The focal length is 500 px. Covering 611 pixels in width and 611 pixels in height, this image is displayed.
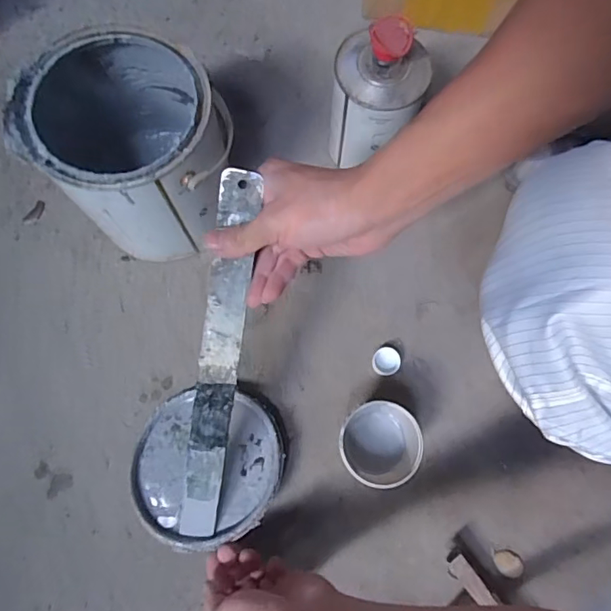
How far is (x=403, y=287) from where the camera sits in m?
0.592

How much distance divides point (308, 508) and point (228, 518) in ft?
0.276

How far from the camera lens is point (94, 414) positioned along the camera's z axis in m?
0.562

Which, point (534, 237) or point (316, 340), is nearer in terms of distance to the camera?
point (534, 237)

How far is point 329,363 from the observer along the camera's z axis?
0.569m

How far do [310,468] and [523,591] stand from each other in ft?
0.806

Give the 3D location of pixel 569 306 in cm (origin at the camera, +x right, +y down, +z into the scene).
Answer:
(11.8, 0.0, 21.9)

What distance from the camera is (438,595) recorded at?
1.696 feet

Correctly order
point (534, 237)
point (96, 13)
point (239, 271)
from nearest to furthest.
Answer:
point (534, 237) < point (239, 271) < point (96, 13)

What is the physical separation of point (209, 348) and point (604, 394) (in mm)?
285

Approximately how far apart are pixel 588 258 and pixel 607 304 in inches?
0.86

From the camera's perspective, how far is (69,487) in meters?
0.541

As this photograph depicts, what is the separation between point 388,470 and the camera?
20.64 inches

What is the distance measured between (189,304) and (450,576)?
40.2 cm

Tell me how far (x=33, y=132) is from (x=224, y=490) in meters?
0.371

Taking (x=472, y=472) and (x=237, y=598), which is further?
(x=472, y=472)

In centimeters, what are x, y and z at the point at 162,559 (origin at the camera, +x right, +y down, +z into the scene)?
(-14.2, 25.3, 52.2)

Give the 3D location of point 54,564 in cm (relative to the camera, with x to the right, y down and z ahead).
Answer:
(-24.7, 25.4, 52.2)

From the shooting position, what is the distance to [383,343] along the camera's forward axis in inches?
22.69

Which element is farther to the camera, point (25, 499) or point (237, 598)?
point (25, 499)

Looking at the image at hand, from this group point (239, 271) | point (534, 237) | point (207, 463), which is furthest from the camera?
point (207, 463)

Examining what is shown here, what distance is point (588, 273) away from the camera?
215 millimetres

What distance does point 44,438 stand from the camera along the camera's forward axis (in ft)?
1.823
